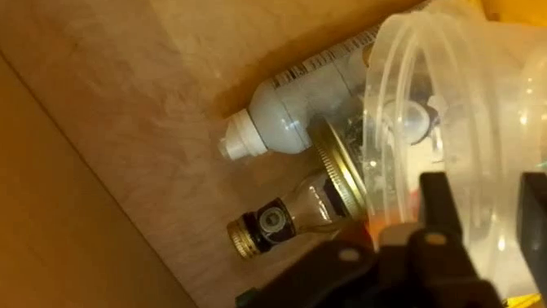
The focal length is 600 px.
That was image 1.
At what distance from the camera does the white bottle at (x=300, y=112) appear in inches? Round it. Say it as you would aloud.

Sixteen inches

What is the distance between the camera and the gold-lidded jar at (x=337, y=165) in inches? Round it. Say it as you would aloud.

Fourteen inches

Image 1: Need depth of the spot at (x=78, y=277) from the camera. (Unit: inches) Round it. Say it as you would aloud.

Fourteen inches

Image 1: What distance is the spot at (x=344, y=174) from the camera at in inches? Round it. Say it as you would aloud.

Fourteen inches

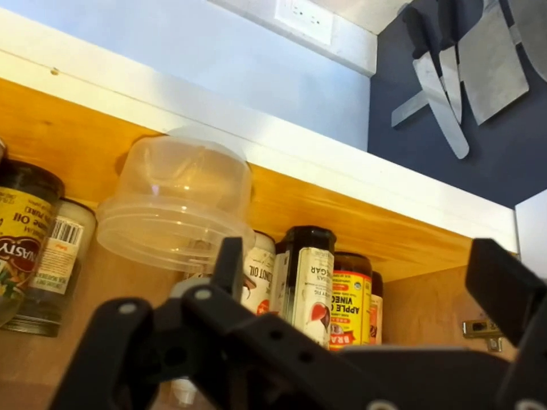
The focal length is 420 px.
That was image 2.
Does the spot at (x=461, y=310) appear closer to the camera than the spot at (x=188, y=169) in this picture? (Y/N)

N

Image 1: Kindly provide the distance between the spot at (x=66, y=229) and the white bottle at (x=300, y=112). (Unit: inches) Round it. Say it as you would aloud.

Six inches

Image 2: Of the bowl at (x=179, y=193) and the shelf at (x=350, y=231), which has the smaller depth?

The bowl

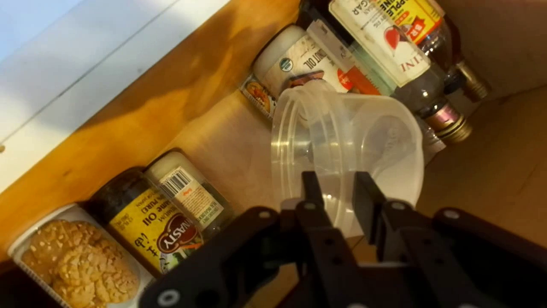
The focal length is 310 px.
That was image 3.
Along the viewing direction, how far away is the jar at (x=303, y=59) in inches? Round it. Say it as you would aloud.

Thirteen inches

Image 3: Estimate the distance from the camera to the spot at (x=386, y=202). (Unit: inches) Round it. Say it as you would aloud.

Five inches

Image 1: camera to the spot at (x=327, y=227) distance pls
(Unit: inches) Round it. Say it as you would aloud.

Seventeen inches

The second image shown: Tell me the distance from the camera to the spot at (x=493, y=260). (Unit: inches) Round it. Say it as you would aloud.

Six inches

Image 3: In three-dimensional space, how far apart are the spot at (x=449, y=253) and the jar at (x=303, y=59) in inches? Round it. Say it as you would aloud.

Eleven inches

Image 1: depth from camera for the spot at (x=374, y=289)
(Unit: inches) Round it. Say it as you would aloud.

Five inches

